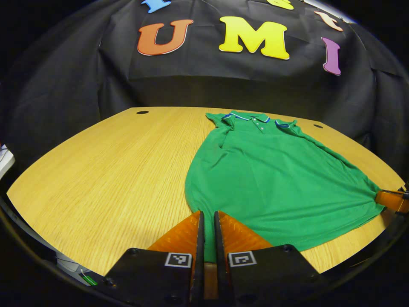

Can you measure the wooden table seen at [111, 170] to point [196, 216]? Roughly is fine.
174 millimetres
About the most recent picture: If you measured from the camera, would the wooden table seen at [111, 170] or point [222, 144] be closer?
the wooden table seen at [111, 170]
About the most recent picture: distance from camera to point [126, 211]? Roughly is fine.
135 millimetres
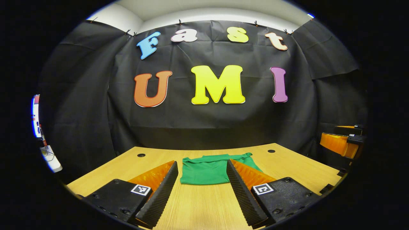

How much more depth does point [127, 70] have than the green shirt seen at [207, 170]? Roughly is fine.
158 millimetres
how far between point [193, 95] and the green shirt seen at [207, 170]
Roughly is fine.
458 millimetres
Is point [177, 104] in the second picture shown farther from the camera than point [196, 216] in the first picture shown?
yes
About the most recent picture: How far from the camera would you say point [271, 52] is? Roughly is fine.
533 millimetres
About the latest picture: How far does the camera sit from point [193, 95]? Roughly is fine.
581 millimetres
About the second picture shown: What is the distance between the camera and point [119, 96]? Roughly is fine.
538 millimetres
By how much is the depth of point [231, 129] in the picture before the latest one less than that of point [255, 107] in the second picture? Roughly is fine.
220 millimetres
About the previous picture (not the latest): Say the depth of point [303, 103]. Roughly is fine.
520 millimetres
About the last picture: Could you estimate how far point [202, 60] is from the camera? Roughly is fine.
560 millimetres
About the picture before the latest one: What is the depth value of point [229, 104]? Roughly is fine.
567 millimetres
